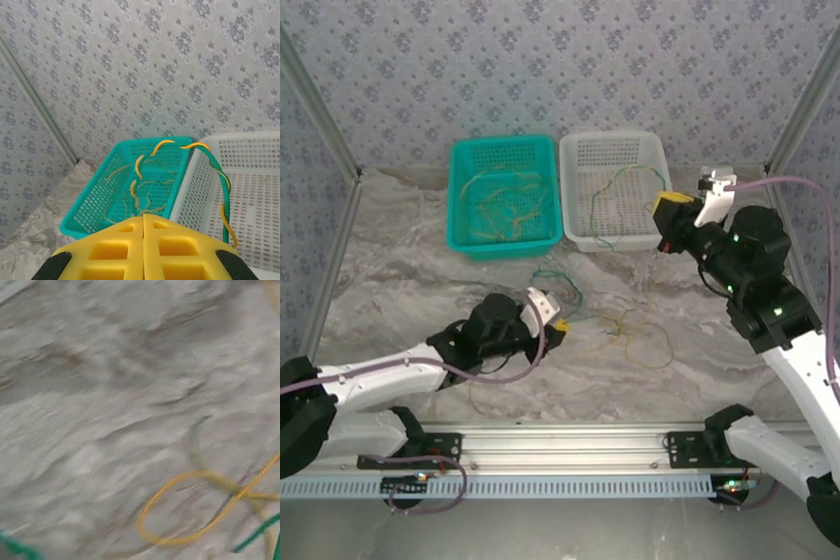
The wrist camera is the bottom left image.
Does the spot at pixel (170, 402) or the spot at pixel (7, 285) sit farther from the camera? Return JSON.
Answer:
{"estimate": "spot at pixel (7, 285)"}
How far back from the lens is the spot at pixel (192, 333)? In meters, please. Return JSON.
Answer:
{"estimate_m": 0.364}
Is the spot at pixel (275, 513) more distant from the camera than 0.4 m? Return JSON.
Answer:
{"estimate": false}
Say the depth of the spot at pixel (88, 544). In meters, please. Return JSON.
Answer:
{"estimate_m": 0.253}
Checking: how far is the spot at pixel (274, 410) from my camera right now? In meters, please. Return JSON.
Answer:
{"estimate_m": 0.311}
